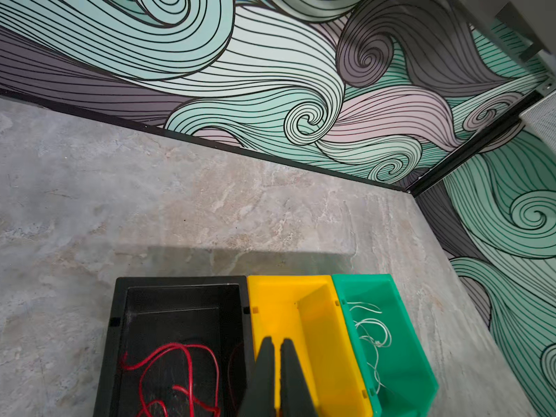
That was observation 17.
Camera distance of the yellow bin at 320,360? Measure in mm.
296

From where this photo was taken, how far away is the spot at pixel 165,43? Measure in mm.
351

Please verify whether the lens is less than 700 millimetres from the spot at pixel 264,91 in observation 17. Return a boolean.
True

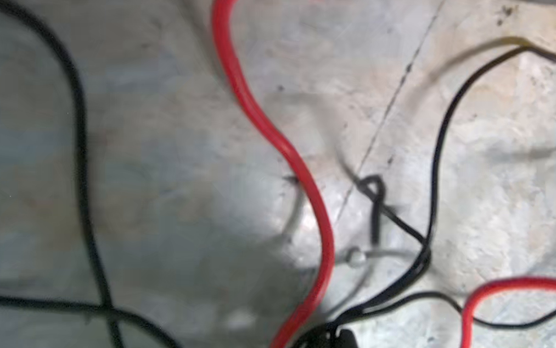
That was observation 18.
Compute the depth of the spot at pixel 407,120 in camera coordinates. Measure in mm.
89

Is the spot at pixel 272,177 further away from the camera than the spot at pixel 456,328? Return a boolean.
False

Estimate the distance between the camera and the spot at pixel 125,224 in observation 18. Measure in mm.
79

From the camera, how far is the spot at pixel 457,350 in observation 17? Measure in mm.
467

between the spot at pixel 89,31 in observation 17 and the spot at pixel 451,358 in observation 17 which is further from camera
spot at pixel 451,358 in observation 17

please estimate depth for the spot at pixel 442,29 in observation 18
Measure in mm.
83

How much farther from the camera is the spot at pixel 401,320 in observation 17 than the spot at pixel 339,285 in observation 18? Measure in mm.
237

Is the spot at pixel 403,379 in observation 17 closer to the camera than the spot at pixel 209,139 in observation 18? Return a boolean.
False

